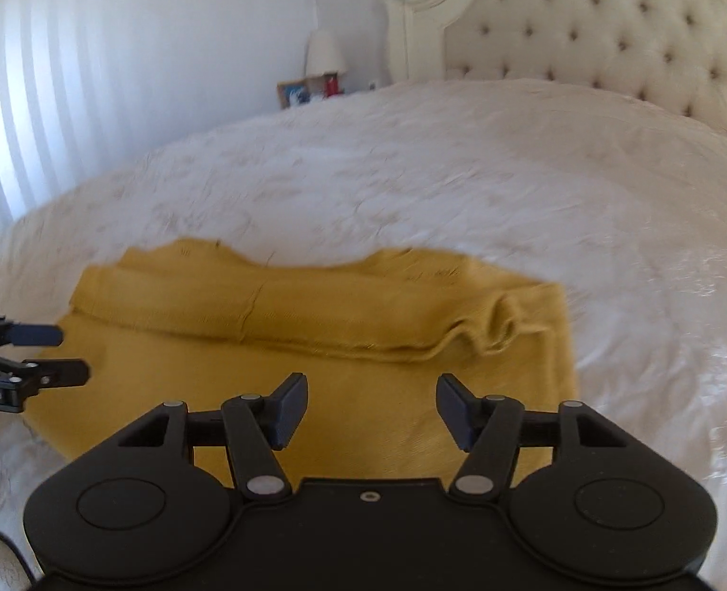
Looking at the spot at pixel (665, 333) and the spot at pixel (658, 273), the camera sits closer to the spot at pixel (665, 333).
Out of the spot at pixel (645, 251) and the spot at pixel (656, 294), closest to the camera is the spot at pixel (656, 294).
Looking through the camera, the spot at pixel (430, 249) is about 275 millimeters away.
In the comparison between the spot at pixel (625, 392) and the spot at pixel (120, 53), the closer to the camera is the spot at pixel (625, 392).
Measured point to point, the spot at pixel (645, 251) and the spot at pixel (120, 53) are 1608 millimeters apart.
